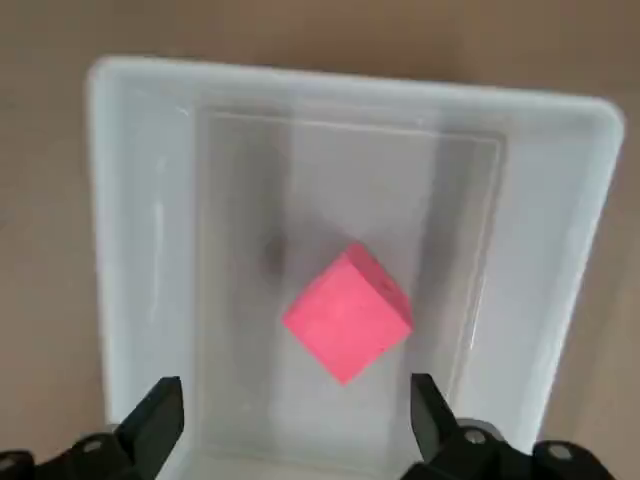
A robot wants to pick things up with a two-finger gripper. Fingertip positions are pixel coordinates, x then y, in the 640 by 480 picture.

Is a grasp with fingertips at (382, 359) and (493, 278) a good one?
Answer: No

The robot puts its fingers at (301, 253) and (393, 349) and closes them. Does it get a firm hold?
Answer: Yes

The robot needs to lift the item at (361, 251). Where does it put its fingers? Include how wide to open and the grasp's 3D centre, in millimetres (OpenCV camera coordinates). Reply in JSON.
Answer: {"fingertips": [[302, 348], [407, 269]], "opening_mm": 90, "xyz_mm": [21, 46, 256]}

